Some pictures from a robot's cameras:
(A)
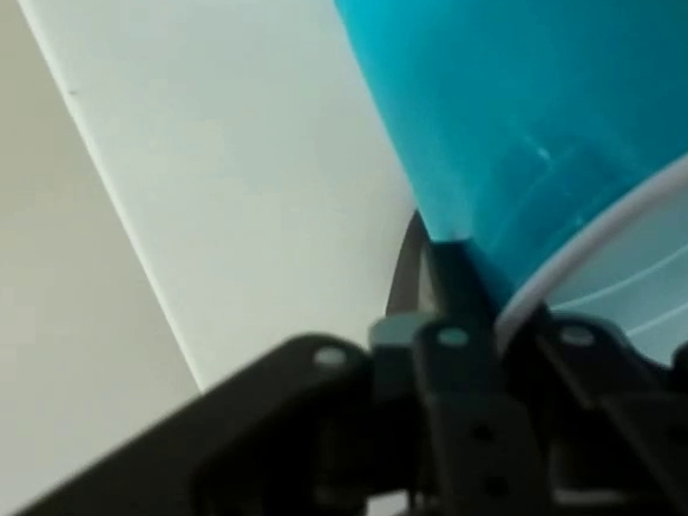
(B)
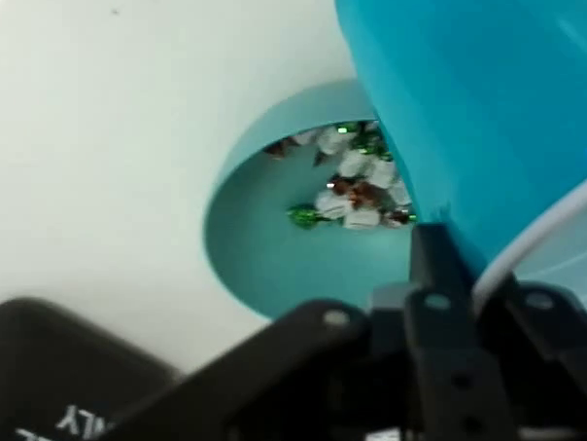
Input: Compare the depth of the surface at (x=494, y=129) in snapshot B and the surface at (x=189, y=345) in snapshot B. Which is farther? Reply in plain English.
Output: It would be the surface at (x=189, y=345) in snapshot B.
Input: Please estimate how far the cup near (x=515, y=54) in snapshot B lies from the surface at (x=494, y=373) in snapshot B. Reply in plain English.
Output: Just about 76mm.
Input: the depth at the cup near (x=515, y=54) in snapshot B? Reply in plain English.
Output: About 147mm.
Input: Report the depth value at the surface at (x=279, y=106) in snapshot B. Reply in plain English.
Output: Approximately 360mm.
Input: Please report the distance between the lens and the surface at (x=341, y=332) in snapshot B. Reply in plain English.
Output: Depth: 117mm.
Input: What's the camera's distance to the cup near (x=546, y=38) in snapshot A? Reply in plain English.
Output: The cup near (x=546, y=38) in snapshot A sits about 147mm away.
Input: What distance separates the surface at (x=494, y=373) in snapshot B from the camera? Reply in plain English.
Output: The camera is 99mm from the surface at (x=494, y=373) in snapshot B.
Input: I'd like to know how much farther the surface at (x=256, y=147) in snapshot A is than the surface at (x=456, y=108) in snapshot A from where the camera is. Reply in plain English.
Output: The surface at (x=256, y=147) in snapshot A is farther by 110mm.
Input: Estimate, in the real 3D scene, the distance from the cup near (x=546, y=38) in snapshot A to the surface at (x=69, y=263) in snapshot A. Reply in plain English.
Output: Estimated: 568mm.
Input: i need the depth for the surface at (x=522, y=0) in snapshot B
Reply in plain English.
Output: Roughly 155mm.
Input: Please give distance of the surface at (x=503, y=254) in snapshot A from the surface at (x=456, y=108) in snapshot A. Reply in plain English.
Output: approx 31mm
